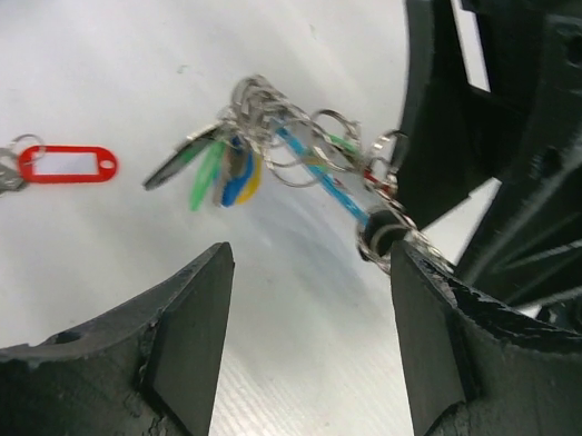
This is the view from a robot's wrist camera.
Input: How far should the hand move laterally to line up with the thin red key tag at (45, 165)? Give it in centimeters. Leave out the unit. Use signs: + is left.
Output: +14.2
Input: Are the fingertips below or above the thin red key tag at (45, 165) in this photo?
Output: below
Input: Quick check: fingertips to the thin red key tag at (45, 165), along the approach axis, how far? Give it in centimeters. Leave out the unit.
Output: 7.9
